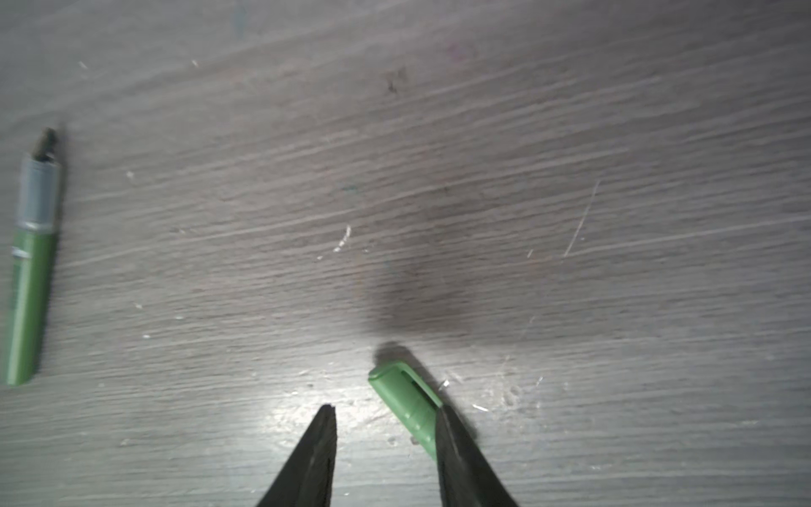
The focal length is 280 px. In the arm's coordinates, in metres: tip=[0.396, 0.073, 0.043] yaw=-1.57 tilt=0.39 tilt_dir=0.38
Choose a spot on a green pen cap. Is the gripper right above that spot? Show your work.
Green pen cap: at (406, 395)
Spot straight below the gripper: (400, 384)
Offset right in the image: about 0.003 m
Offset up in the image: about -0.004 m
Image right, in the arm's axes = (cos(yaw), sin(yaw)) = (cos(-1.57), sin(-1.57)) = (0.001, -1.000)
Image up, in the arm's axes = (-sin(yaw), cos(yaw)) = (1.000, 0.001)
Move = offset right * image right + offset up * image up = 0.003 * (0.001, -1.000) + (-0.004) * (1.000, 0.001) = (-0.004, -0.003) m
Target = tip + move = (0.396, 0.073) + (-0.004, -0.003) = (0.392, 0.070) m
Length of the move = sqrt((-0.004)^2 + (-0.003)^2) = 0.005 m
Lined up (within 0.02 m)? 0.005 < 0.02, so yes
